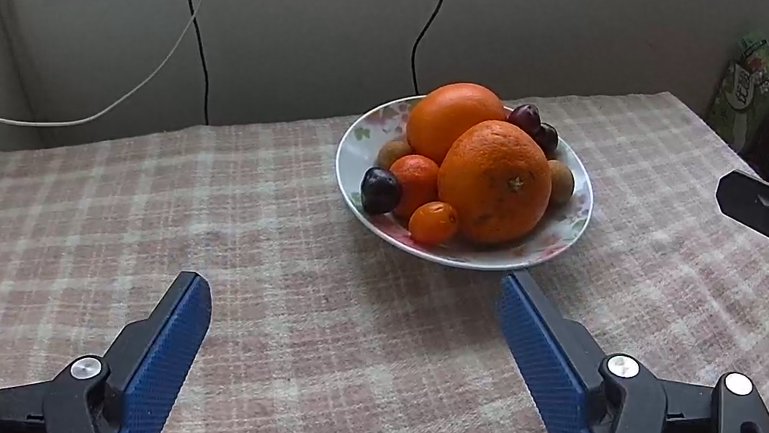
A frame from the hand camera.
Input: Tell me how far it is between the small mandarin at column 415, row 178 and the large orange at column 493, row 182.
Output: 5.1 cm
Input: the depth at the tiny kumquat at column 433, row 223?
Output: 23.8 cm
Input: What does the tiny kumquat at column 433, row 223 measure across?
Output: 2.8 cm
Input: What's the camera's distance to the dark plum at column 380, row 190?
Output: 25.1 cm
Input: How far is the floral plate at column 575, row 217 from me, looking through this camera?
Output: 26.2 cm
